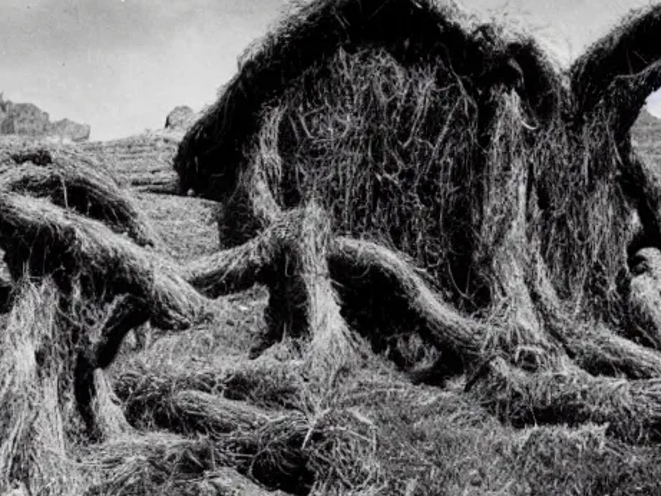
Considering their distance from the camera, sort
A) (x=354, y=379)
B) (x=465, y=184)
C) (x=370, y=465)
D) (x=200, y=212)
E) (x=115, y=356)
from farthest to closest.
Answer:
(x=200, y=212)
(x=465, y=184)
(x=354, y=379)
(x=115, y=356)
(x=370, y=465)

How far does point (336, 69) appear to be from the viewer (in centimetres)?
698

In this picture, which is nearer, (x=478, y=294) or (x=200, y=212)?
(x=478, y=294)

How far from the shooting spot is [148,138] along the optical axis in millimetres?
10679

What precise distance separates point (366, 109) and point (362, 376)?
6.60 feet

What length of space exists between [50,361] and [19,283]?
14.8 inches

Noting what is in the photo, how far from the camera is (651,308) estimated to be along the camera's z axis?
6928mm

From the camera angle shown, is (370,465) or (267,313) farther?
(267,313)

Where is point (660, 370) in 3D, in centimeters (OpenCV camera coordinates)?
(208, 77, 593)

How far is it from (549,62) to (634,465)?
10.4 ft

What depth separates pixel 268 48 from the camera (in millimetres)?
6864

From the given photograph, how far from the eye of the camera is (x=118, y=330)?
4.78m

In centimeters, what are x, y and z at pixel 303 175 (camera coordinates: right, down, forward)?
(-19, -53, 707)

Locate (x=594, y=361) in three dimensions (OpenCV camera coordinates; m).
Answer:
(1.71, 0.74, 6.12)

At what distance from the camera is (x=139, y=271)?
14.0ft

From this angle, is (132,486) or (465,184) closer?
(132,486)

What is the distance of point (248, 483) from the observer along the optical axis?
434 cm

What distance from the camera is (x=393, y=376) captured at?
6.47 metres

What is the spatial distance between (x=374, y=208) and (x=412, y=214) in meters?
0.28

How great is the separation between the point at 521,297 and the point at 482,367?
23.8 inches

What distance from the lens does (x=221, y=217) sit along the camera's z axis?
750 centimetres

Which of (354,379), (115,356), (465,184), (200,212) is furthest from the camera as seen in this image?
(200,212)

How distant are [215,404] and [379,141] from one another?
2817mm
